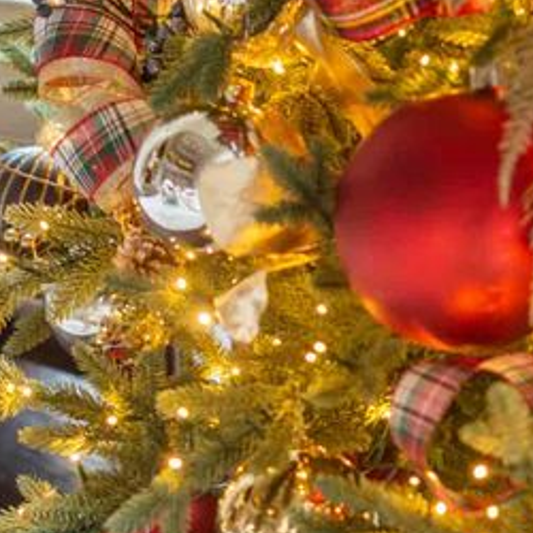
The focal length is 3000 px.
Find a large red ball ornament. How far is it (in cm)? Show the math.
Location: (446, 224)
Endpoints: (423, 103), (467, 346)
Size in pixels = sqrt((467 - 423)^2 + (346 - 103)^2) = 247 px
Actual size: about 14.3 cm
Distance = focal length * actual size / size in pixels = 3000 * 14.3 / 247 = 173.7 cm
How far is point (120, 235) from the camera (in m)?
2.14
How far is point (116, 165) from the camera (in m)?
2.05
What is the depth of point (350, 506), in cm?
189.2
